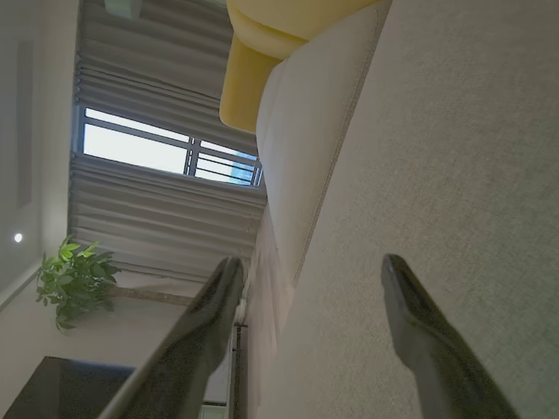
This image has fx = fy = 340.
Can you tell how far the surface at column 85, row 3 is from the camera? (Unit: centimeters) Approximately 330.3 centimeters.
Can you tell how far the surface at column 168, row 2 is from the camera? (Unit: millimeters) 3335 millimeters from the camera.
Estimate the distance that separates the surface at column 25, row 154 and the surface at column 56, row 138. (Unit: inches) That's roughly 12.7 inches.
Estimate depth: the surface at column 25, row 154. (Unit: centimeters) About 340.8 centimeters.
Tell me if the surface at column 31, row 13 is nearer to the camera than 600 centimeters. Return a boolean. true
